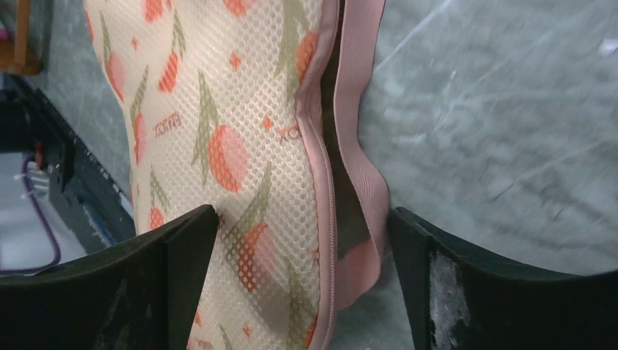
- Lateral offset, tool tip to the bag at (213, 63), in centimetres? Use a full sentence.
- The off-center distance of the bag at (213, 63) from the gripper centerline is 4.1 centimetres left.
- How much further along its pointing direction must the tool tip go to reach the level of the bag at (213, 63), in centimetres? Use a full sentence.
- The remaining forward travel before the fingers are even with the bag at (213, 63) is 4.9 centimetres.
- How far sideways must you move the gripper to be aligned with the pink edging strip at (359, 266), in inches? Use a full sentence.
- The lateral offset of the pink edging strip at (359, 266) from the gripper fingertips is 1.1 inches right.
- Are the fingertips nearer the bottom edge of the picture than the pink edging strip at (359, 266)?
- No.
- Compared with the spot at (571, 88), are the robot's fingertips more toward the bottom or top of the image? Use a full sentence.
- The robot's fingertips are closer to the bottom edge than the spot at (571, 88).
